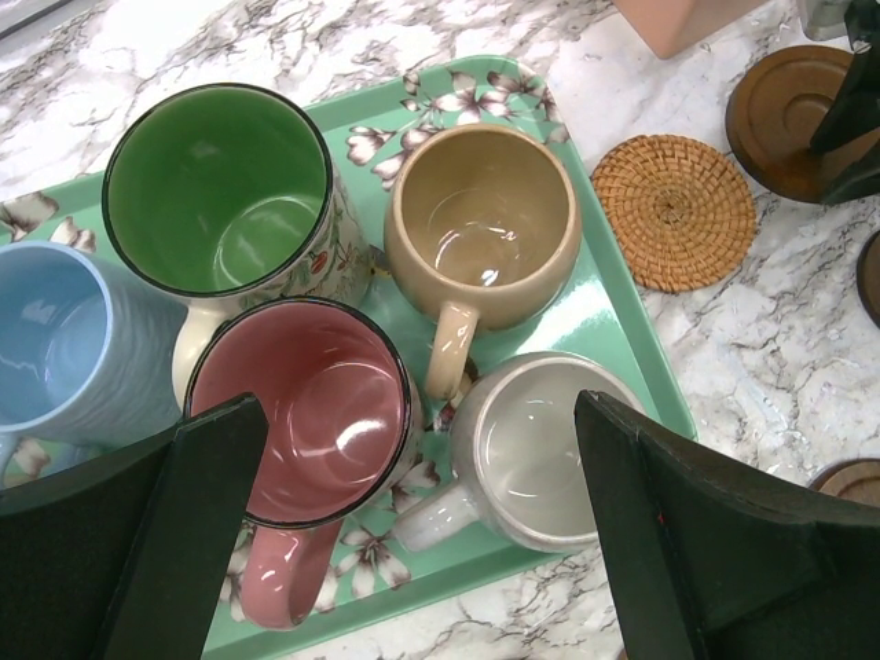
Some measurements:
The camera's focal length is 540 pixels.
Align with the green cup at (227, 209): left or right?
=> left
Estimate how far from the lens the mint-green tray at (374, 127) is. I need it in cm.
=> approximately 35.9 centimeters
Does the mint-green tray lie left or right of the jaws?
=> left
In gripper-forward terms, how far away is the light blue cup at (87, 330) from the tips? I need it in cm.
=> approximately 12.8 centimeters
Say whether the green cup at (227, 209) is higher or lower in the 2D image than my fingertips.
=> higher
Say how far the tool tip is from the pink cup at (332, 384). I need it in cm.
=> approximately 17.1 centimeters
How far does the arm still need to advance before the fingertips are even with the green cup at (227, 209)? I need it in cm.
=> approximately 17.6 centimeters
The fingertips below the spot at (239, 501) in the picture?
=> no
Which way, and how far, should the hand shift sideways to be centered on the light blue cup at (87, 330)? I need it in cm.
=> 20.6 centimeters left
